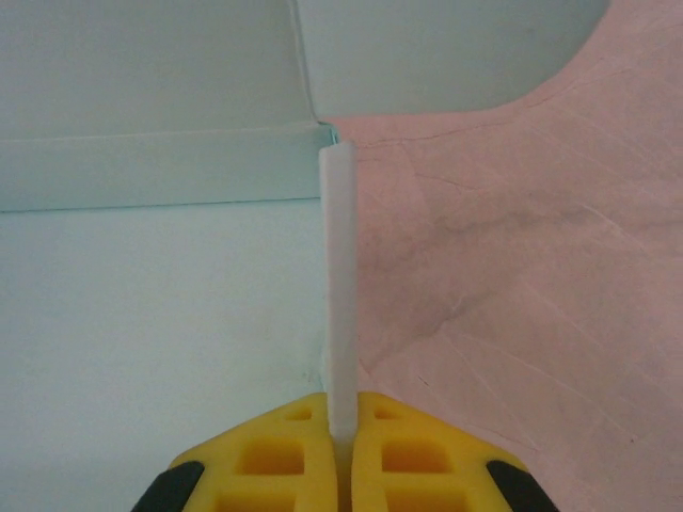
(1) camera to the thin white strip @ <339, 277> distance pls
1) 14.3 cm 2) 3.5 cm 3) 7.1 cm
Solution: 3) 7.1 cm
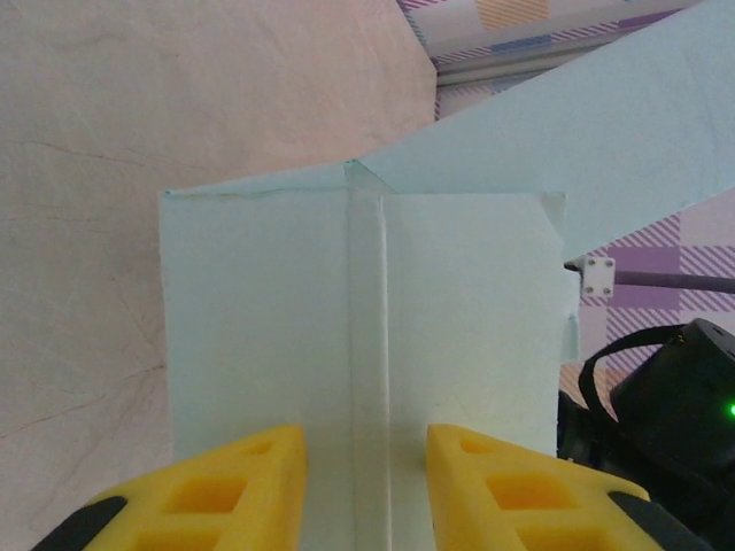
(2) camera to the spot at <542, 489> distance pls
1) 15.3 cm 2) 3.2 cm 3) 33.4 cm 4) 7.0 cm
Solution: 4) 7.0 cm
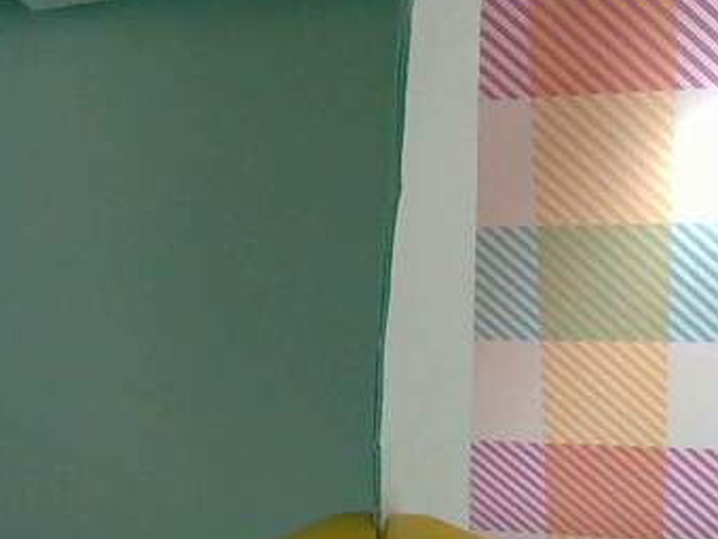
(3) camera to the spot at <514, 235> distance pls
1) 56.9 cm 2) 123.8 cm
Solution: 1) 56.9 cm
